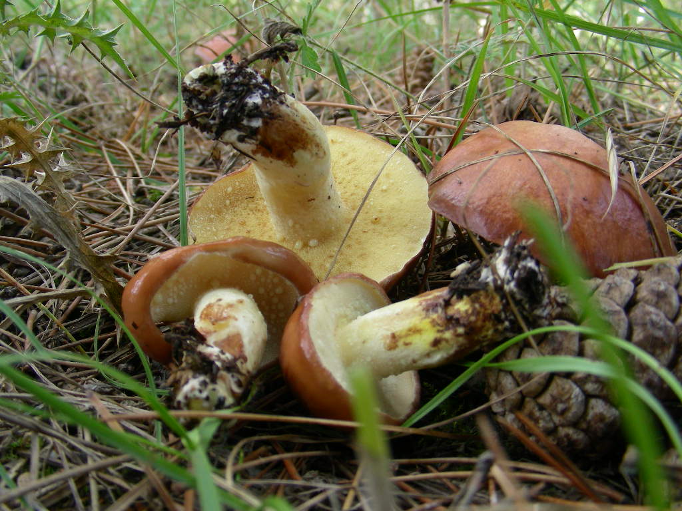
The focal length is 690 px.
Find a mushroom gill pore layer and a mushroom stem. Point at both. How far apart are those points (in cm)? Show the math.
Mushroom gill pore layer: at (353, 177), depth ~ 27.3 cm
Mushroom stem: at (448, 316), depth ~ 20.1 cm
Gap across the image ~ 5.6 cm
Depth gap = 27.3 - 20.1 = 7.2 cm
Distance = sqrt(gap across the image**2 + depth gap**2) = sqrt(5.6**2 + 7.2**2) = 9.1 cm
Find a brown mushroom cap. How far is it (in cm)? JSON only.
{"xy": [572, 179], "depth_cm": 21.8}
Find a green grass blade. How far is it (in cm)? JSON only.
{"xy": [473, 86], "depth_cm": 26.2}
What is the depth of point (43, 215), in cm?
23.9
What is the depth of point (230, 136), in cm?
21.2
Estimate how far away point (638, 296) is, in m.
0.198
